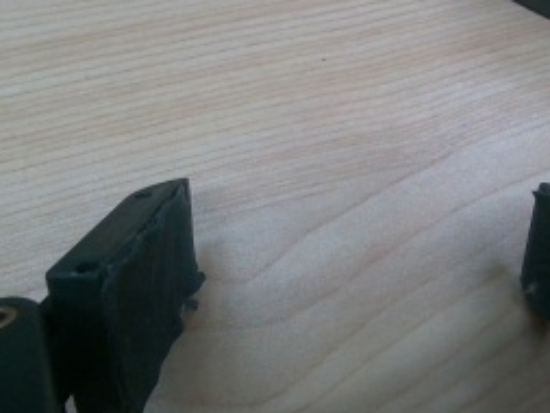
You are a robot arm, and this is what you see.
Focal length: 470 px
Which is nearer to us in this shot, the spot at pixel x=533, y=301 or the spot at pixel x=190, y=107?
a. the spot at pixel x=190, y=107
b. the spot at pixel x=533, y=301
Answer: b
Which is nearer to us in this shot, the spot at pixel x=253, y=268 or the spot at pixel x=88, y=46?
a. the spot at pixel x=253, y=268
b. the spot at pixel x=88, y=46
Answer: a
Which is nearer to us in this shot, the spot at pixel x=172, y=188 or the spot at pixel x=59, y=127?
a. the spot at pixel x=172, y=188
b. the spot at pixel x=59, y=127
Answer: a
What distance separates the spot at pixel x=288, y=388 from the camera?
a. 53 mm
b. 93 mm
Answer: b
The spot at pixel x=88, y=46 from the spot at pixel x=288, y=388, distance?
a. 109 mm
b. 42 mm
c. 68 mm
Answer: a
